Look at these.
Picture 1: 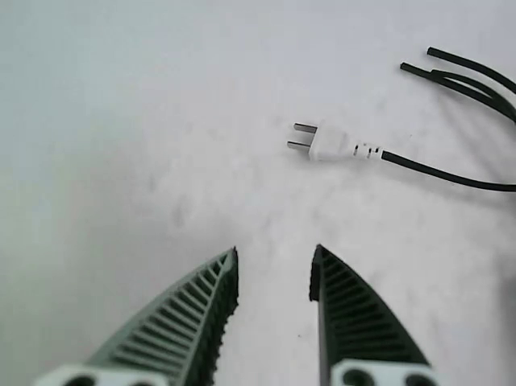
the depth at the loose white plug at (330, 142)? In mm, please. approximately 183 mm
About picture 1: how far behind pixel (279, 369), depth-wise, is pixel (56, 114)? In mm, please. approximately 53 mm
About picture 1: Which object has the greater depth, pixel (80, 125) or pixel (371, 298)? pixel (80, 125)
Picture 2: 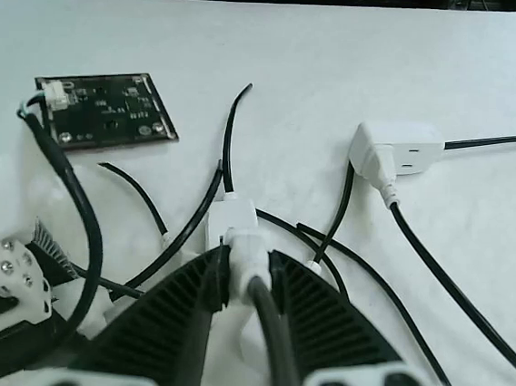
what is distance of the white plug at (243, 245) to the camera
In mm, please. approximately 126 mm
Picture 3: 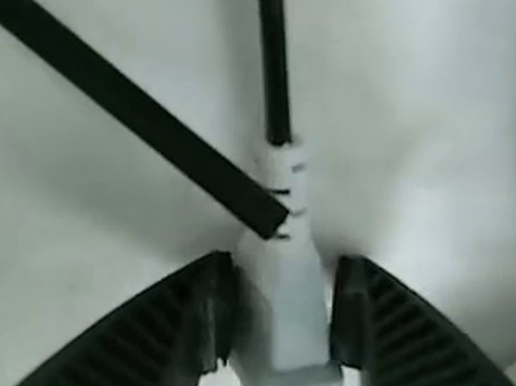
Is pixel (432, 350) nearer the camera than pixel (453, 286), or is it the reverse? pixel (432, 350)
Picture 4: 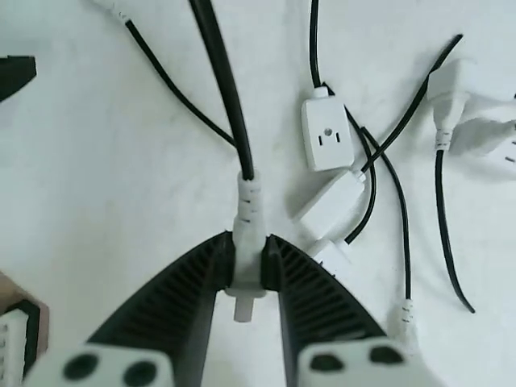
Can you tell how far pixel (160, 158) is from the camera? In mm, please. approximately 269 mm
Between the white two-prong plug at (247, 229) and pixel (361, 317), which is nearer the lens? pixel (361, 317)
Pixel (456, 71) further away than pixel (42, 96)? no
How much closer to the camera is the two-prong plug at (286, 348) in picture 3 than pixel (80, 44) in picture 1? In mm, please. 107 mm
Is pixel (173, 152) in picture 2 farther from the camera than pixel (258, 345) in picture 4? yes
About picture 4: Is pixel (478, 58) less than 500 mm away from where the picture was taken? yes
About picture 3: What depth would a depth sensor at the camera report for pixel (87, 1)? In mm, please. approximately 107 mm
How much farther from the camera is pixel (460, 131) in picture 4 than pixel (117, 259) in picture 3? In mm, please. 123 mm
